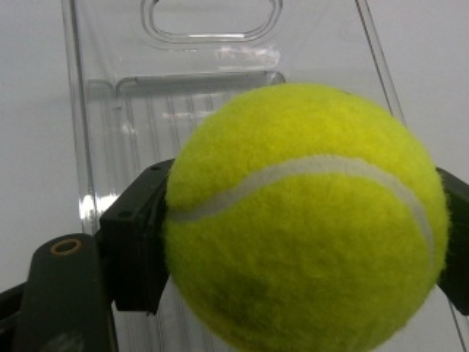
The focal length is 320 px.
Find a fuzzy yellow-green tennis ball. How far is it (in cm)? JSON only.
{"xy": [307, 220], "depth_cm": 5.7}
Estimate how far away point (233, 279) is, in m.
0.063
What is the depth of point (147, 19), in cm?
17.9
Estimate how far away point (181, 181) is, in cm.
7.0
